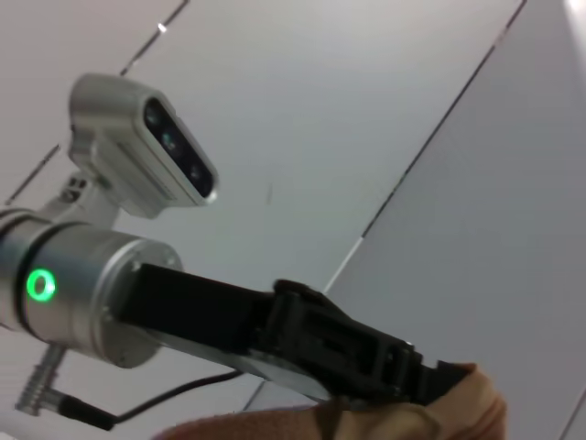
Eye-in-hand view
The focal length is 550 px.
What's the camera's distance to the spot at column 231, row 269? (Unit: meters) Estimated at 0.749m.
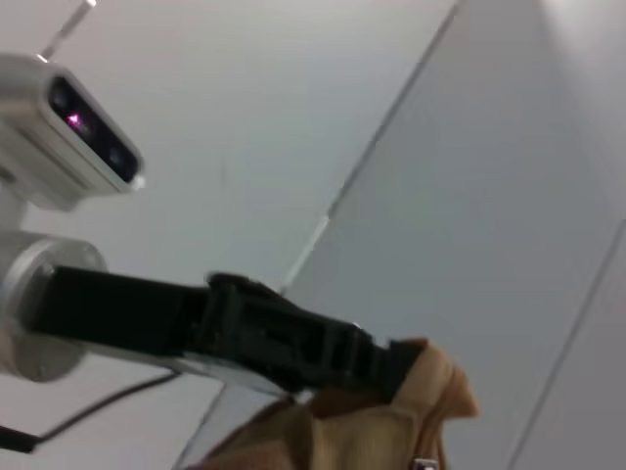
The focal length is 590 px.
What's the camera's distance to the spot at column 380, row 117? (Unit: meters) Estimated at 0.822m.
